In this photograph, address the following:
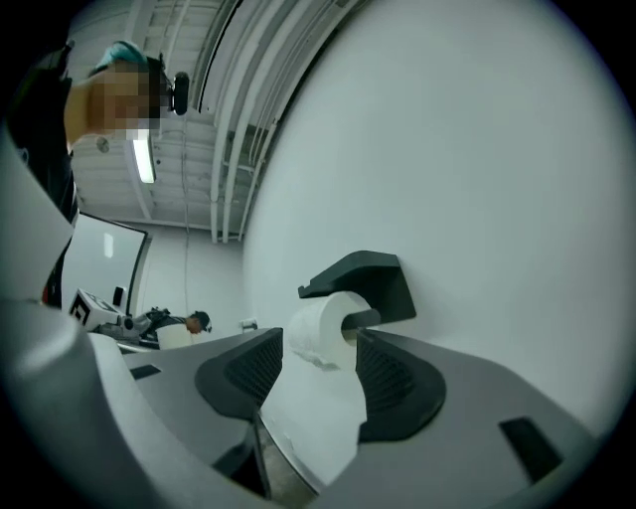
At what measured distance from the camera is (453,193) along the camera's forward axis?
0.499ft

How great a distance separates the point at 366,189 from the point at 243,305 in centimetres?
196.8

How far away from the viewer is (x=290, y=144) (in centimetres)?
79.4

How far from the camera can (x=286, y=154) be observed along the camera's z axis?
83.0 centimetres

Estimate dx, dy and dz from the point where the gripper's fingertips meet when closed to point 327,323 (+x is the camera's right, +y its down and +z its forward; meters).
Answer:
(0.017, 0.029, 0.059)

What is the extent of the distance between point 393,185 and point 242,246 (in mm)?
2608

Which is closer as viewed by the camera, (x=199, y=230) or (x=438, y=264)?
(x=438, y=264)

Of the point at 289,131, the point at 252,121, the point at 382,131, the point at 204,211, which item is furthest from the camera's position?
the point at 204,211

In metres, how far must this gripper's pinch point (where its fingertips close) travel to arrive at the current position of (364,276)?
0.145

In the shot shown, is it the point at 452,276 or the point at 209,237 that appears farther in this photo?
the point at 209,237

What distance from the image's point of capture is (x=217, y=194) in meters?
1.507

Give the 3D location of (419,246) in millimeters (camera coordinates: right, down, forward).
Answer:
(145, -10, 193)

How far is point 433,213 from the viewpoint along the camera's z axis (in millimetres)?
176

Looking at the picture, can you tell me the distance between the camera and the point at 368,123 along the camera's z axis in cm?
28.4

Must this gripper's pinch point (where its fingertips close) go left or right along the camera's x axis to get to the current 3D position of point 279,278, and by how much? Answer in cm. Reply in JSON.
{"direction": "left", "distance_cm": 17.3}

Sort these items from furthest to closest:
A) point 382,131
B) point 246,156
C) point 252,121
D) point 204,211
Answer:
1. point 204,211
2. point 246,156
3. point 252,121
4. point 382,131

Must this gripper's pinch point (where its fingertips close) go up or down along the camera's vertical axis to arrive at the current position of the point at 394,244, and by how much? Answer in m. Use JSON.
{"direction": "up", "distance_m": 0.068}

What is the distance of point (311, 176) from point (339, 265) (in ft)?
1.403

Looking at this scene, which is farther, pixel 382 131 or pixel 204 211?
pixel 204 211

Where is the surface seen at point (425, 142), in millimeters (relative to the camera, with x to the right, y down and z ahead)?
(172, -178, 179)

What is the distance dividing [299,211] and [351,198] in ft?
0.901

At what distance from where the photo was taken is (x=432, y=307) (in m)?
0.167

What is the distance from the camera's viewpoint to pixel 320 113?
1.664 ft

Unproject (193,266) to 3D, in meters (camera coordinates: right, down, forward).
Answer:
(-1.862, 0.206, 1.842)

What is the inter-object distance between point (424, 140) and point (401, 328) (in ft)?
0.992

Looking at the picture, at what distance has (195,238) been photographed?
2071mm

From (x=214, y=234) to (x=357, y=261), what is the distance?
8.195 ft
